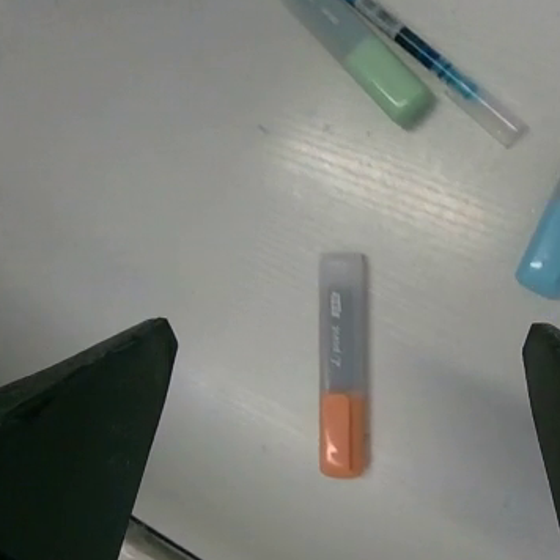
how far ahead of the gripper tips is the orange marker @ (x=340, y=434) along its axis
I'd say 5 centimetres.
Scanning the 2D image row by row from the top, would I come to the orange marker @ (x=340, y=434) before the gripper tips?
No.
